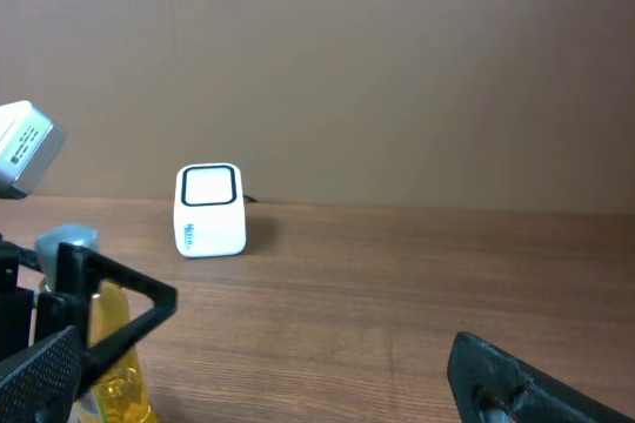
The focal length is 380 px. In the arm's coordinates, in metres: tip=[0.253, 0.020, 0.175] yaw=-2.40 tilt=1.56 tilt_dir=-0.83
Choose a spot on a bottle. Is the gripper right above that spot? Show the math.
Bottle: pixel (113, 403)
Where the gripper would land: below the picture
Error right in the picture ≈ -0.094 m
Error up in the picture ≈ 0.088 m
Picture right, in the arm's axes = (cos(yaw), sin(yaw)) = (cos(-2.40), sin(-2.40)) = (-0.737, -0.675)
Picture up, in the arm's axes = (-sin(yaw), cos(yaw)) = (0.675, -0.737)
Move = error right · picture right + error up · picture up = -0.094 · (-0.737, -0.675) + 0.088 · (0.675, -0.737) = (0.129, -0.001) m
New position = tip + move = (0.253, 0.020) + (0.129, -0.001) = (0.382, 0.019) m
Distance to move = √(0.129² + (-0.001)²) = 0.129 m
Lined up (within 0.02 m)? 0.129 ≥ 0.02, so no
